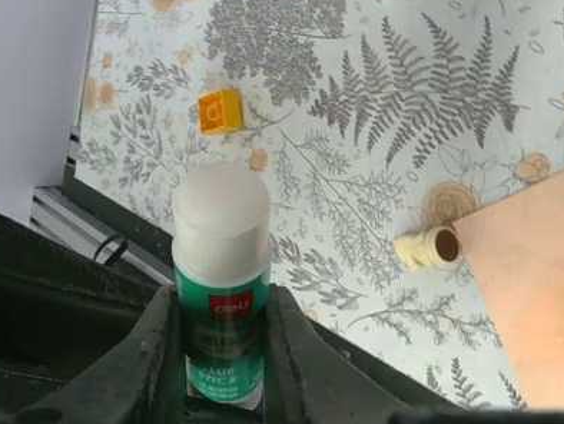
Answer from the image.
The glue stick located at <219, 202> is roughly 18 millimetres across.
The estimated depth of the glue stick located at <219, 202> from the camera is 108 millimetres.
